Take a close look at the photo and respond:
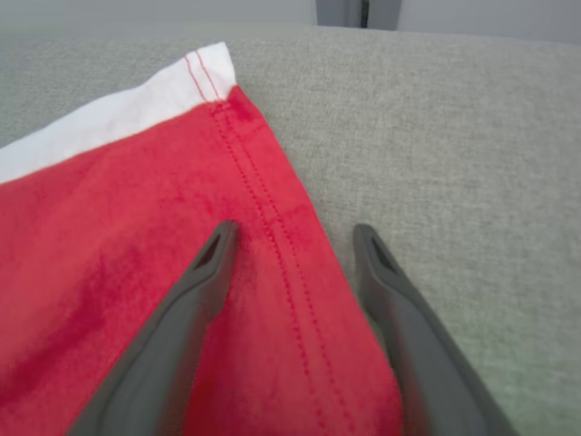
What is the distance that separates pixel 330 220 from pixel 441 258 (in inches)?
1.45

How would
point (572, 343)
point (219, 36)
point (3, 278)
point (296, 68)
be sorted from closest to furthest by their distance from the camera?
1. point (572, 343)
2. point (3, 278)
3. point (296, 68)
4. point (219, 36)

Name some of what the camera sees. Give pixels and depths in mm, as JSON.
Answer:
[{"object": "garment", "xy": [94, 242], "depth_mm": 105}]

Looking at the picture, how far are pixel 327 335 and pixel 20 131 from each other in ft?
0.549

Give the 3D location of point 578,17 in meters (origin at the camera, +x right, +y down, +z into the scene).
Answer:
(0.334, -0.233, 0.311)

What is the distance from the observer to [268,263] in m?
0.094

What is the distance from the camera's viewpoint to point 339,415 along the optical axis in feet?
0.239

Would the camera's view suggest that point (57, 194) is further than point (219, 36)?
No

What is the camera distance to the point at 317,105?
124mm

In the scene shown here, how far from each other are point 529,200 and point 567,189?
15 mm

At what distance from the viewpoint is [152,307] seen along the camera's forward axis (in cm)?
9.3

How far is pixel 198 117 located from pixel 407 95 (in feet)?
0.292

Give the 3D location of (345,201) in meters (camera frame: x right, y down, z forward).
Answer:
(0.019, -0.006, 0.102)

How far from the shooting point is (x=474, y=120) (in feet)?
0.369

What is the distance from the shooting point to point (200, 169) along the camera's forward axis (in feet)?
0.379

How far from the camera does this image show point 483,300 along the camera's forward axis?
0.277 feet

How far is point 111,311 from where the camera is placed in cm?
9.4

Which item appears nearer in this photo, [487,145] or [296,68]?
[487,145]
